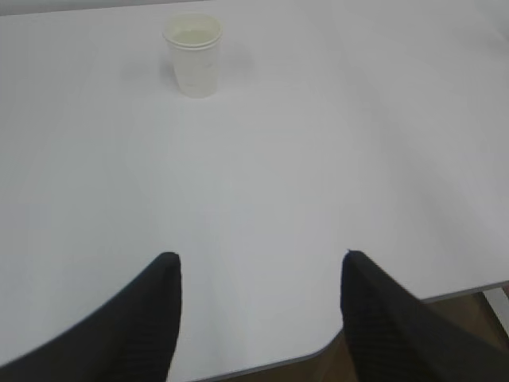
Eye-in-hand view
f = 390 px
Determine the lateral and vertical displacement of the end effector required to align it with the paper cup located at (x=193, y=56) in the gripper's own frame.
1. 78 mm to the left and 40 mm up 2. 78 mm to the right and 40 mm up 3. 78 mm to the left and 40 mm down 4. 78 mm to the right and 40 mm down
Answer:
1
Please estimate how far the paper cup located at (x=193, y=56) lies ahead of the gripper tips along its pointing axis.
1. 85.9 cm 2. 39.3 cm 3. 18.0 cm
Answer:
2
